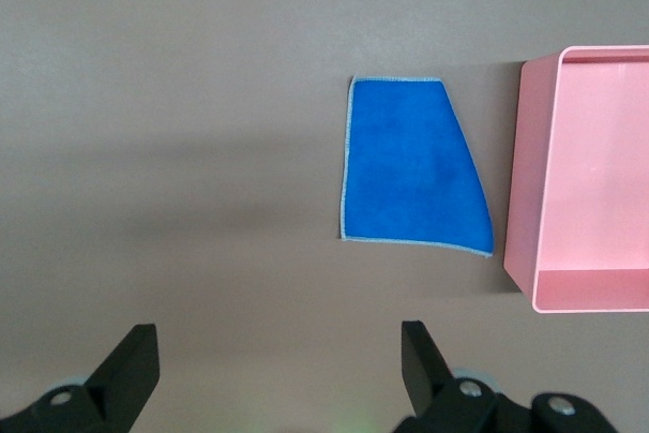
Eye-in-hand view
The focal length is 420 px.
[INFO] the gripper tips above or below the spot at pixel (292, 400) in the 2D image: Above.
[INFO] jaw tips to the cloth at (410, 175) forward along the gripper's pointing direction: 42.0 cm.
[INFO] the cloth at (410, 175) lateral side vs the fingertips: Right.
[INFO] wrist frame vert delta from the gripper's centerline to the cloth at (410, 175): Up 1.4 cm.
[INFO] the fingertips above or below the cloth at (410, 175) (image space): Below.
